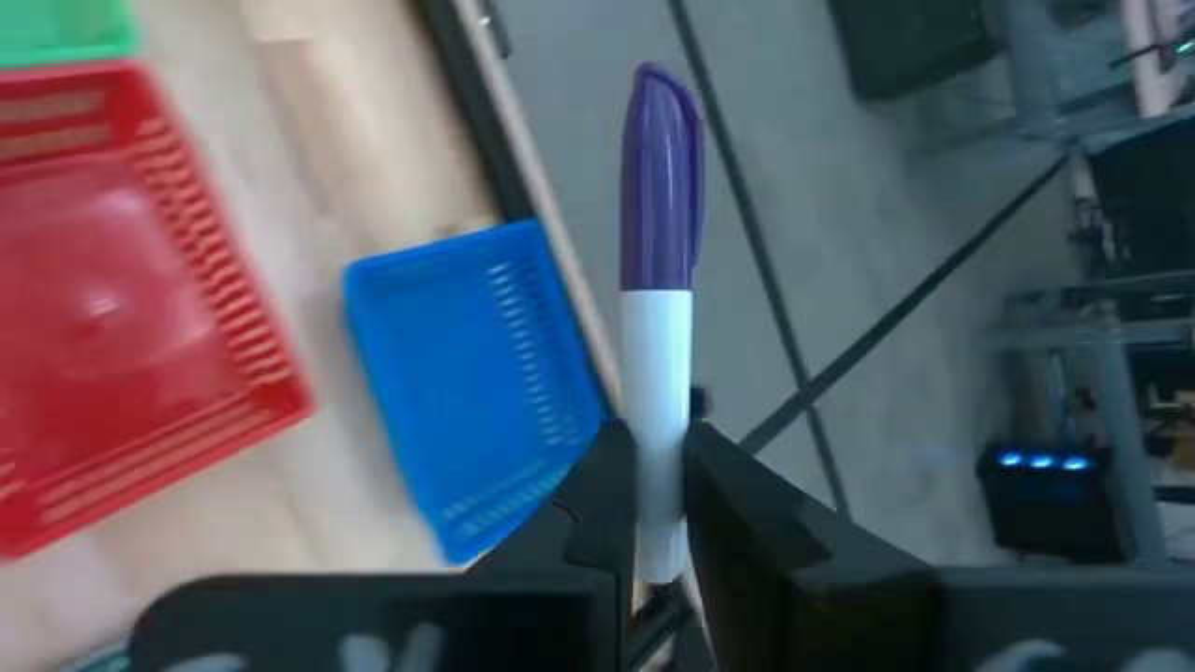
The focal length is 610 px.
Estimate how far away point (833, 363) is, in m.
2.128
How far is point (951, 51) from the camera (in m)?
2.304
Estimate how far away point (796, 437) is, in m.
1.948
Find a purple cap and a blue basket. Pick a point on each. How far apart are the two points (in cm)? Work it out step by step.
Purple cap: pixel (661, 131), depth ≈ 9.7 cm
Blue basket: pixel (471, 346), depth ≈ 36.1 cm
Offset in the image plane ≈ 9.4 cm
Depth offset = 36.1 − 9.7 = 26.4 cm
Distance = √(offset in the image plane² + depth offset²) = √(9.4² + 26.4²) = 28.0 cm
